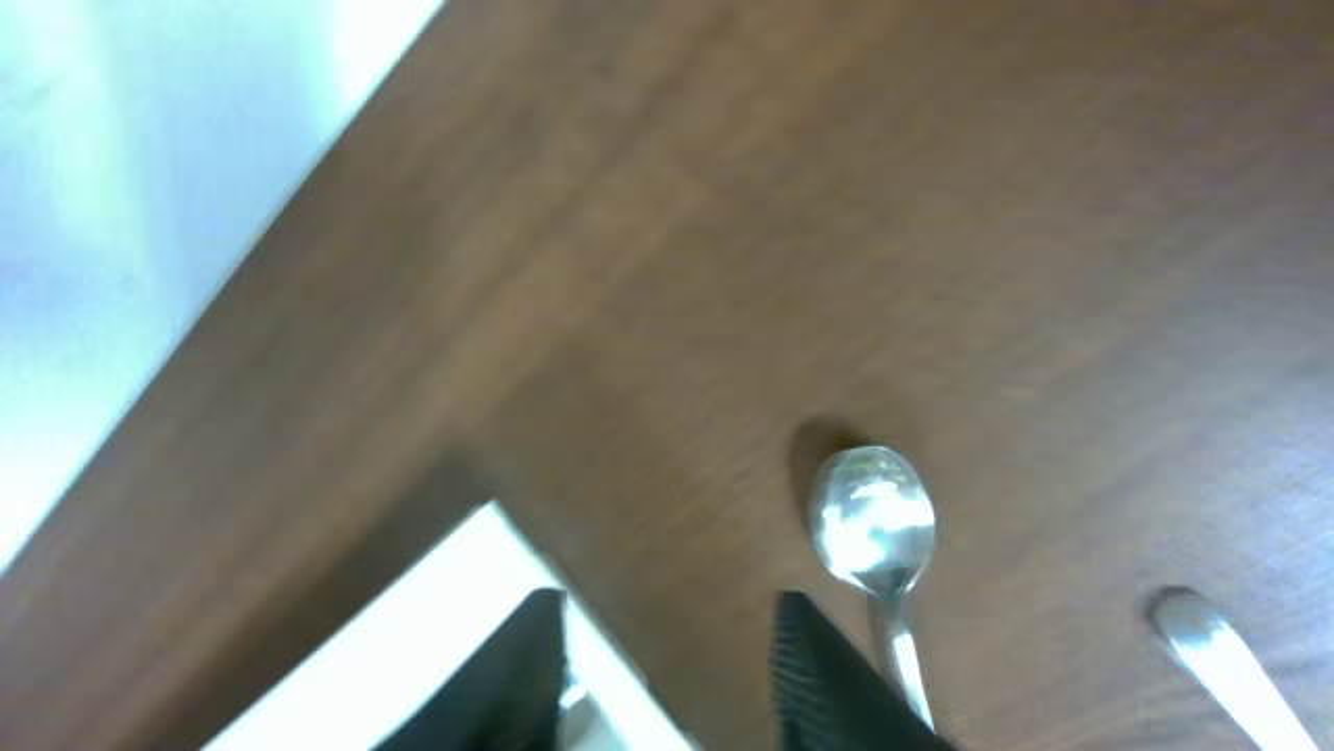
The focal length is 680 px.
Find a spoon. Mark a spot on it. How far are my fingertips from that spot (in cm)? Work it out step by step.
Where the fingertips would meet: pixel (659, 621), depth ≈ 9.5 cm
Spoon: pixel (1212, 649), depth ≈ 24.2 cm
Ahead = object depth - fingertip depth = 24.2 - 9.5 = 14.7 cm
Right of the fingertips ≈ 19.9 cm
Down from the fingertips ≈ 6.5 cm
Distance = sqrt(ahead^2 + right^2 + down^2) = sqrt(14.7^2 + 19.9^2 + 6.5^2) = 25.6 cm
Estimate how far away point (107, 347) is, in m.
0.330
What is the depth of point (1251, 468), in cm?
23.3
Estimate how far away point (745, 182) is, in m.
0.270
